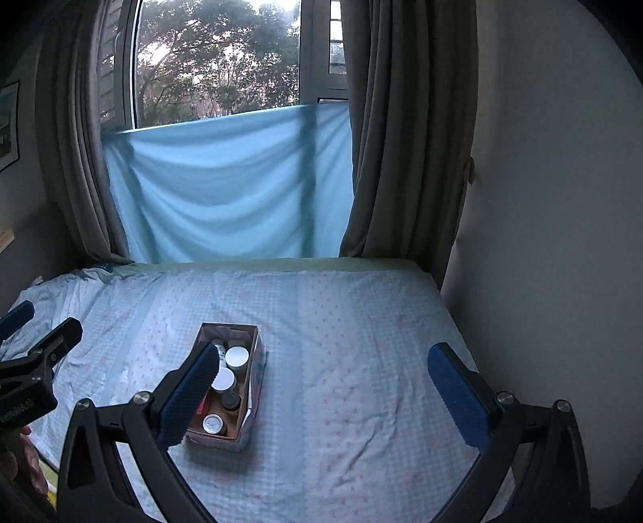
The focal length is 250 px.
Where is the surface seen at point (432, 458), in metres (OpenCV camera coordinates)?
(0.252, 0.423, 0.414)

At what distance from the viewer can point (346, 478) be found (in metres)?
0.398

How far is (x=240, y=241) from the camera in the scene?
1.180 m

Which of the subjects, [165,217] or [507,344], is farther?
[165,217]

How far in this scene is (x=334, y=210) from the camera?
1.133 m

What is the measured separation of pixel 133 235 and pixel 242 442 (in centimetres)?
128.1

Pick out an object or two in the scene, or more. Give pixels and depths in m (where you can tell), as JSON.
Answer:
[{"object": "brown cardboard box", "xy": [252, 362], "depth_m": 0.551}, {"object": "silver-lidded tin", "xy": [212, 424], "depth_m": 0.451}, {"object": "wall", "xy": [542, 241]}, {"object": "bed sheet", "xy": [361, 362], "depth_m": 0.647}]

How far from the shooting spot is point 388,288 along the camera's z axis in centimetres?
88.5

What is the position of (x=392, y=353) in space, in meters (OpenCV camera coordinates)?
(0.197, 0.223, 0.666)

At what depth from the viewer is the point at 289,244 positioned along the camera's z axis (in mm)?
1213

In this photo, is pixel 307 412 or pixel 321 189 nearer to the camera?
pixel 307 412

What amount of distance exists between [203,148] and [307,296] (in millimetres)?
797

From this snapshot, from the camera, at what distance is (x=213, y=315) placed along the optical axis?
763mm

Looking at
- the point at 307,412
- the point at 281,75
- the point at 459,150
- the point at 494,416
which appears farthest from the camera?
the point at 281,75

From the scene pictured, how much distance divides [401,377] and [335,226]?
0.782 m

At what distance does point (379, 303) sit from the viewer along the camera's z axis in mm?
822

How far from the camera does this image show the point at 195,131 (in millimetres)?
859

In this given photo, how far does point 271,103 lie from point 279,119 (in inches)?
9.63
